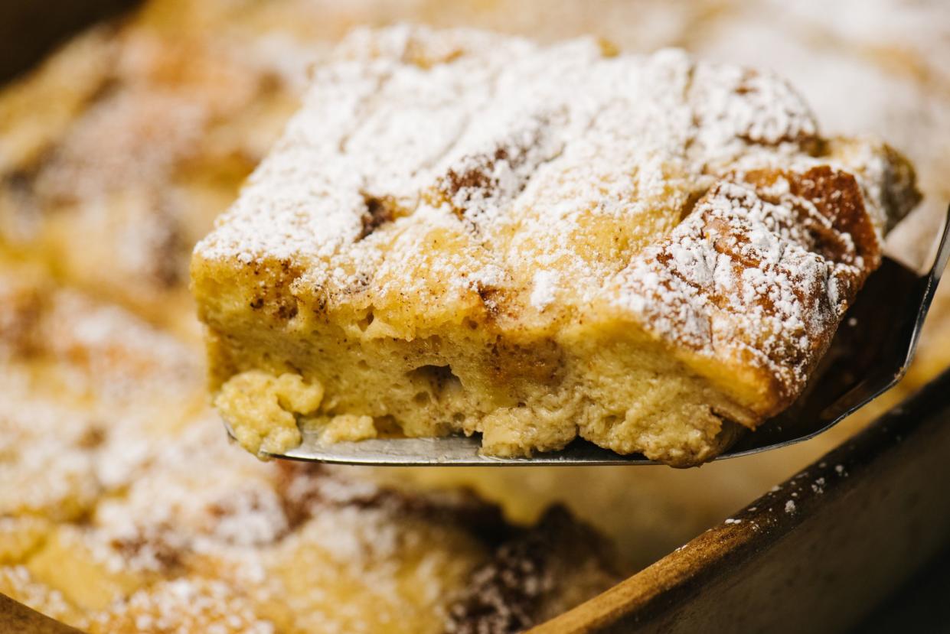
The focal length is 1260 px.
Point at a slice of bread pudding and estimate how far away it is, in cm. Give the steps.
Location: (540, 248)
Edge pixels: (192, 277), (915, 197)
Apparent size = √((915 − 192)² + (277 − 197)²) = 727 px
True size ≈ 9.5 cm
Distance = focal length × true size ÷ apparent size = 1260 × 9.5 ÷ 727 = 16.5 cm
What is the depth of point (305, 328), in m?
0.164
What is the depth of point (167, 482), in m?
0.208
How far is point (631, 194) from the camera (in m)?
0.161
